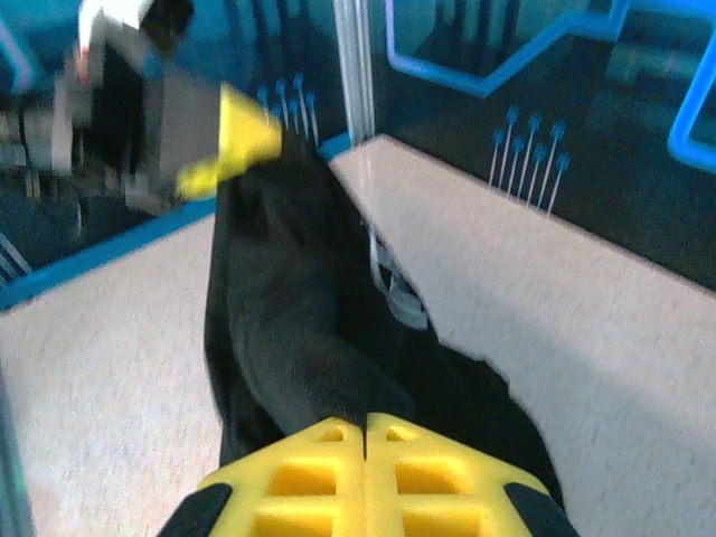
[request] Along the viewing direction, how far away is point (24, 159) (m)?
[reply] 0.230 m
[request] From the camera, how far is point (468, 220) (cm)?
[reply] 65.4 cm
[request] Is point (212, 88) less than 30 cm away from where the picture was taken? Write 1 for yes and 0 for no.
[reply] 1
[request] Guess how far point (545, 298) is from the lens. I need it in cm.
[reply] 53.2 cm
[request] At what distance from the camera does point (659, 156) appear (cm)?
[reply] 49.4 cm
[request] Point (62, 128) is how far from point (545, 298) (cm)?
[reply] 50.2 cm
